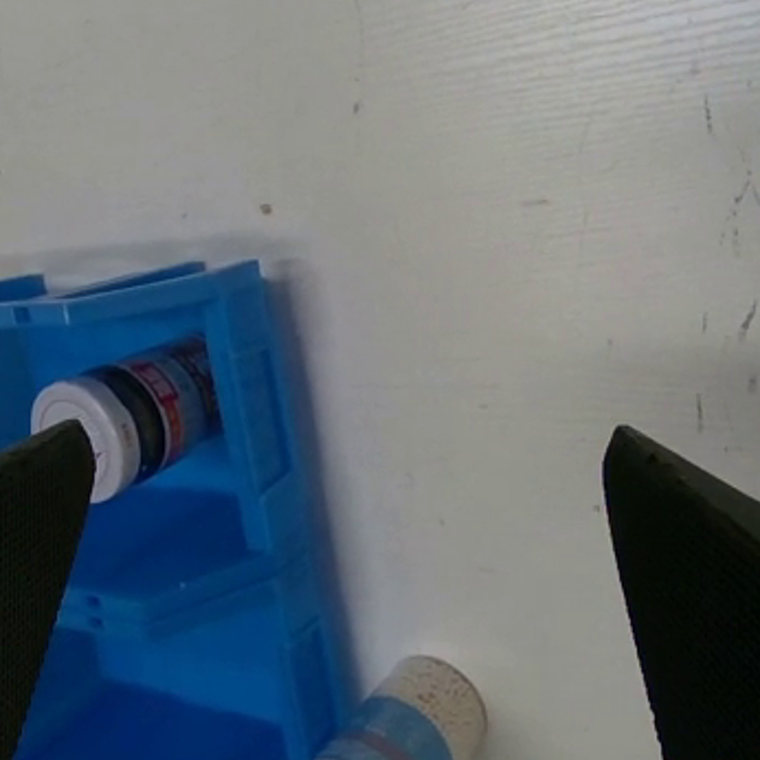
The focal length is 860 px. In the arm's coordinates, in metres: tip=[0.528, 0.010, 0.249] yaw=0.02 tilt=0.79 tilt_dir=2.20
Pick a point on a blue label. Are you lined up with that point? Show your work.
Blue label: at (394, 745)
Going straight down, the gripper lands at: (665, 253)
Offset right in the picture ≈ -0.090 m
Offset up in the picture ≈ -0.231 m
Picture right, in the arm's axes = (cos(yaw), sin(yaw)) = (cos(0.02), sin(0.02)) = (1.000, 0.020)
Picture up, in the arm's axes = (-sin(yaw), cos(yaw)) = (-0.020, 1.000)
Move = offset right · picture right + offset up · picture up = -0.090 · (1.000, 0.020) + (-0.231) · (-0.020, 1.000) = (-0.085, -0.233) m
New position = tip + move = (0.528, 0.010) + (-0.085, -0.233) = (0.443, -0.223) m
Distance to move = √((-0.085)² + (-0.233)²) = 0.248 m
Lined up (within 0.02 m)? 0.248 ≥ 0.02, so no
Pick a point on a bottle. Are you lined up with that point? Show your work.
Bottle: at (146, 407)
Going straight down, the gripper lands at: (665, 253)
Offset right in the picture ≈ -0.223 m
Offset up in the picture ≈ -0.084 m
Picture right, in the arm's axes = (cos(yaw), sin(yaw)) = (cos(0.02), sin(0.02)) = (1.000, 0.020)
Picture up, in the arm's axes = (-sin(yaw), cos(yaw)) = (-0.020, 1.000)
Move = offset right · picture right + offset up · picture up = -0.223 · (1.000, 0.020) + (-0.084) · (-0.020, 1.000) = (-0.221, -0.088) m
New position = tip + move = (0.528, 0.010) + (-0.221, -0.088) = (0.307, -0.078) m
Distance to move = √((-0.221)² + (-0.088)²) = 0.238 m
Lined up (within 0.02 m)? 0.238 ≥ 0.02, so no
